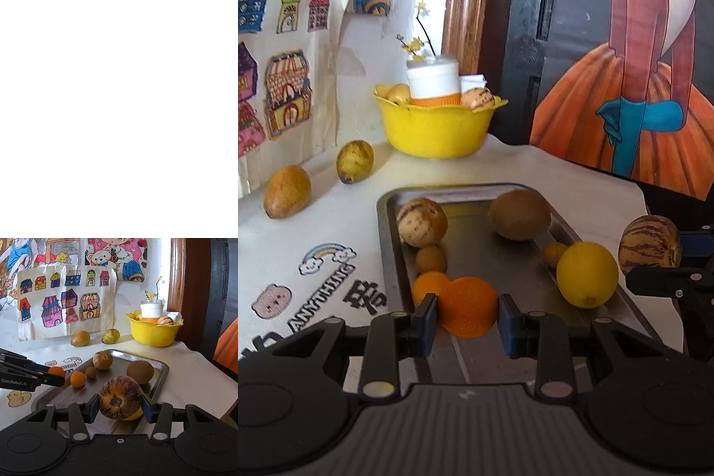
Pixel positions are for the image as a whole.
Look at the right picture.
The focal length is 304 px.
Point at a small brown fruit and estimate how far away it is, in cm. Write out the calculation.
Pixel: (430, 259)
Endpoints: (414, 260), (446, 258)
Size in pixels = √((446 - 414)² + (260 - 258)²) = 32 px
Actual size ≈ 2.7 cm
Distance from the camera = focal length · actual size / size in pixels = 304 · 2.7 / 32 = 25.7 cm
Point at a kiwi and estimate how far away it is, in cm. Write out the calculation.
Pixel: (519, 214)
Endpoints: (487, 215), (551, 215)
Size in pixels = 551 - 487 = 64 px
Actual size ≈ 6.7 cm
Distance from the camera = focal length · actual size / size in pixels = 304 · 6.7 / 64 = 31.8 cm
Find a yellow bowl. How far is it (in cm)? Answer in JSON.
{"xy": [437, 128], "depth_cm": 41.4}
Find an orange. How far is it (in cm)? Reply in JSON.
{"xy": [468, 307], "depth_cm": 14.0}
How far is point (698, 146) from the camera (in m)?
0.656
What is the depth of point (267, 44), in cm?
23.6
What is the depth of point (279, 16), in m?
0.231
